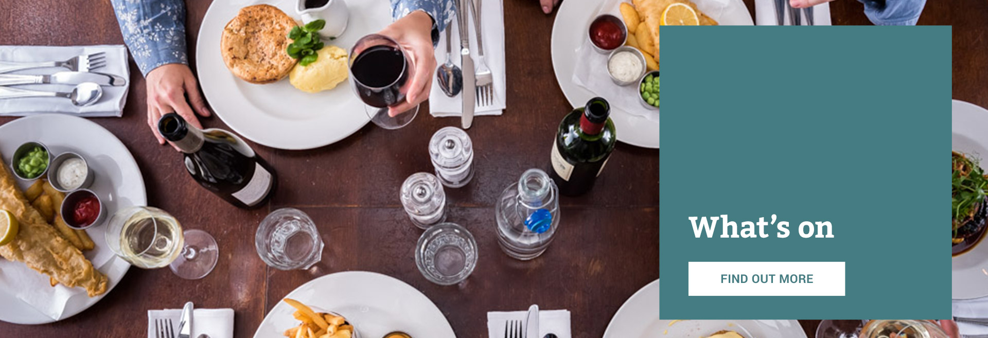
[request] Can you estimate how wide the green glass bottle at pixel <583, 147> actually is (centimetres)? No need to be exact.
[reply] 8
[request] Can you estimate how wide the wine bottle with black foil at pixel <222, 162> actually is (centimetres)? No need to be exact.
[reply] 9
[request] For my lab report, what is the width of the white wine glass at pixel <161, 242> (centimetres)? No need to be exact.
[reply] 8
[request] Does the spoon at pixel <450, 71> measure wider than 9 cm across? Answer yes or no.
[reply] no
